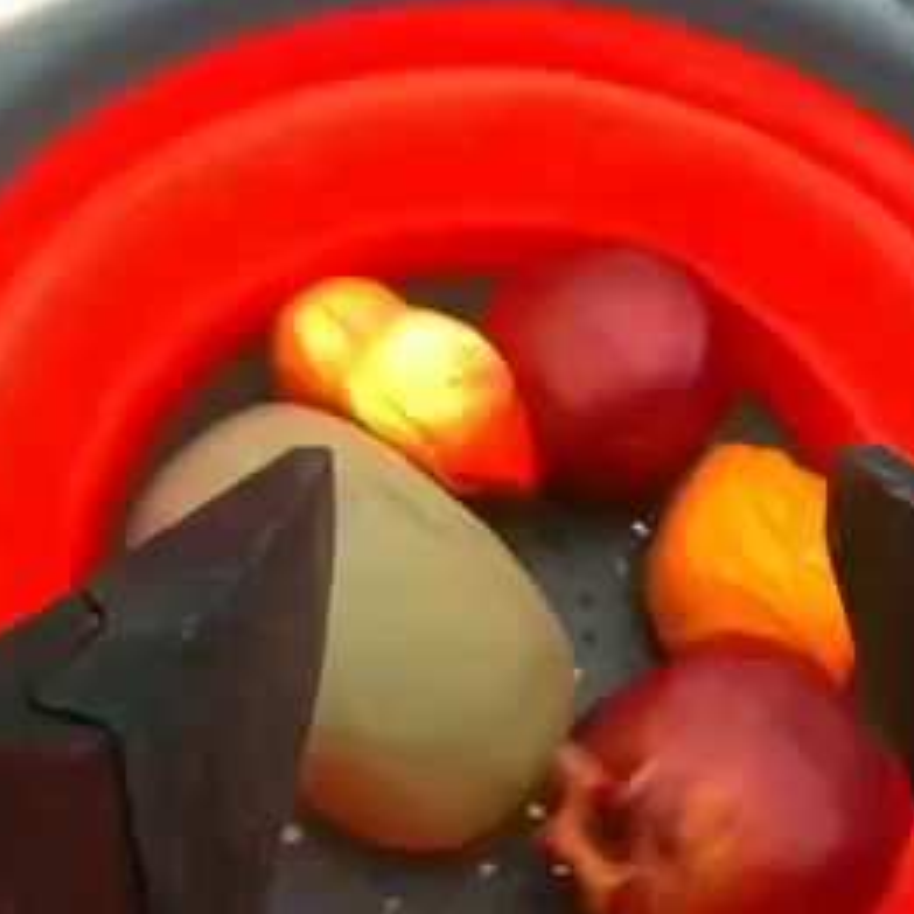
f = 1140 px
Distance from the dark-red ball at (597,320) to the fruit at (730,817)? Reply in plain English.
A string stretched from the fruit at (730,817) to the dark-red ball at (597,320) would measure 8.0 centimeters.
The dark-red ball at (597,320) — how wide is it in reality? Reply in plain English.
To fit around the dark-red ball at (597,320), the fingers should spread 3.6 centimeters.
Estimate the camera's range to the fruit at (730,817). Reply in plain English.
Measured from the camera, the fruit at (730,817) is 15.3 centimeters away.
